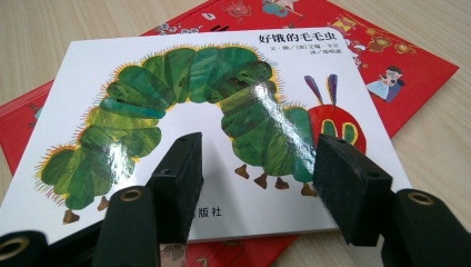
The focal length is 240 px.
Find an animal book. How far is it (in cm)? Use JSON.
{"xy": [260, 88], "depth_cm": 13.6}
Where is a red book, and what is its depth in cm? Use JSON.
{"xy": [397, 65], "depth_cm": 15.8}
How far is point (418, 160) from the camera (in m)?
0.13
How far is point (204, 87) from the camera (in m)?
0.14
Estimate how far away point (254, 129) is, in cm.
12.2
